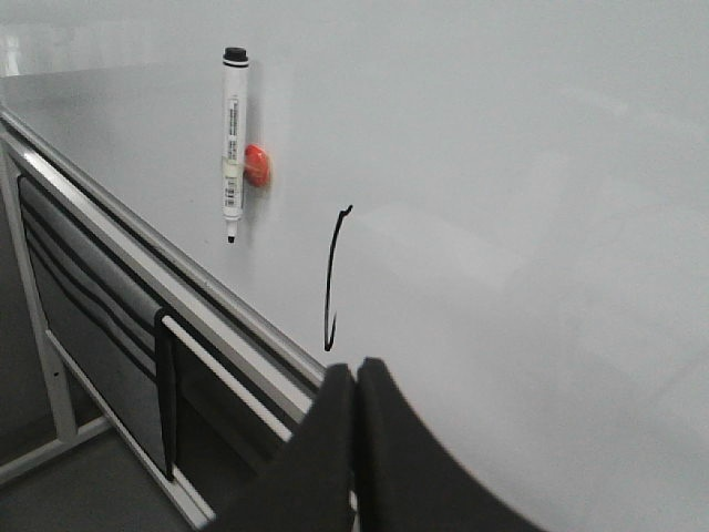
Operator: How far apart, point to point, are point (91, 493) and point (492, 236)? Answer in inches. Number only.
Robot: 46.4
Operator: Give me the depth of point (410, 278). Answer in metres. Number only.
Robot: 0.309
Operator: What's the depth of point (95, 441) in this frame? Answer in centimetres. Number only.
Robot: 122.3
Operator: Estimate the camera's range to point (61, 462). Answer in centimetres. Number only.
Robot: 117.6
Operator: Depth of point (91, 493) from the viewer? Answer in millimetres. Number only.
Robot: 1132
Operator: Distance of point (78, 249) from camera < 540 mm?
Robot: nope
